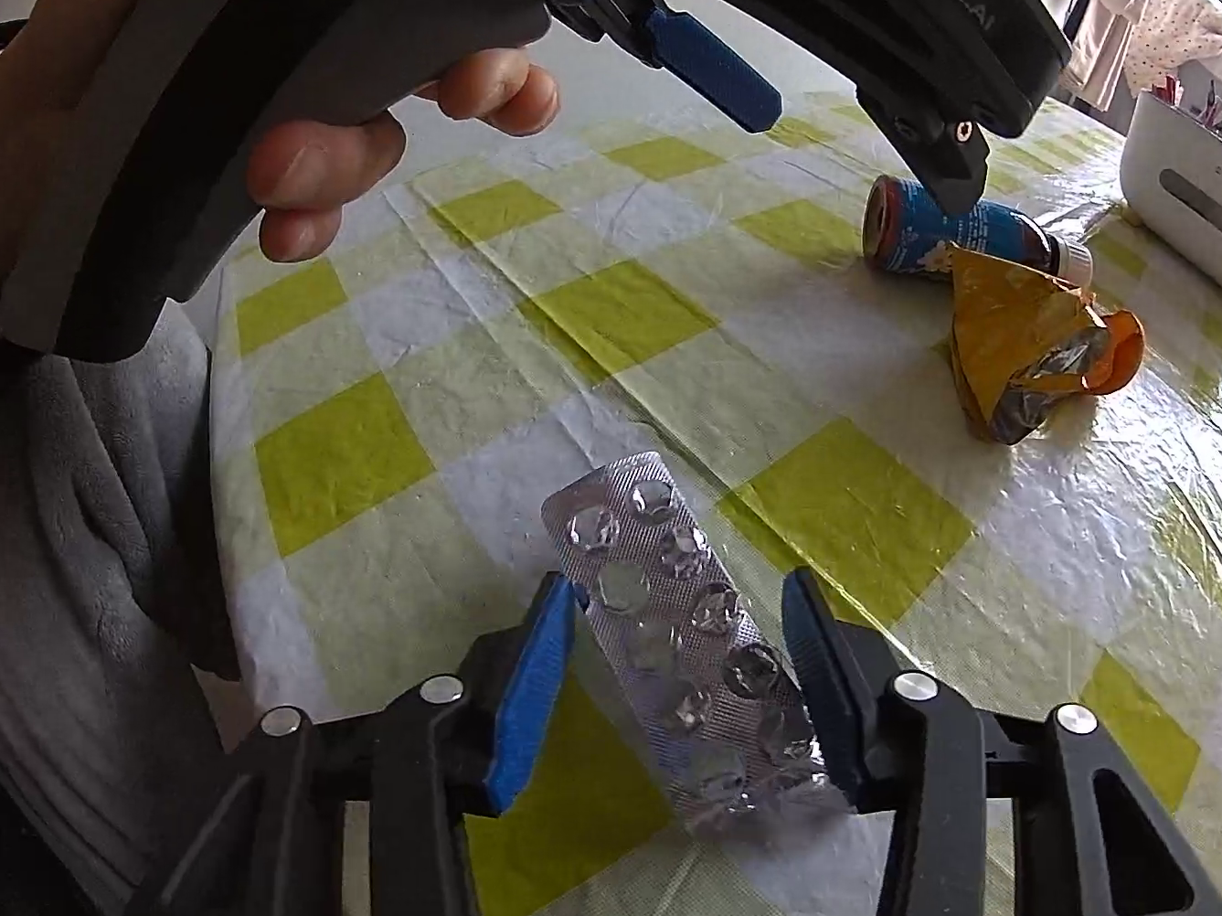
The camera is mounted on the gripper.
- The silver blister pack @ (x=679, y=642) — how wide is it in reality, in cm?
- Best guess: 2.9 centimetres.
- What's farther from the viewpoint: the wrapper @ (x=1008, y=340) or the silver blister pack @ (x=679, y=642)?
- The farther one is the wrapper.
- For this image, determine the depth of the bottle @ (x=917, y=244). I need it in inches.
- Roughly 8.1 inches.
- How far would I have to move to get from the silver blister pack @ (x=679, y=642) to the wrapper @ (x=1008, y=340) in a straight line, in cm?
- I'd say 14.8 centimetres.
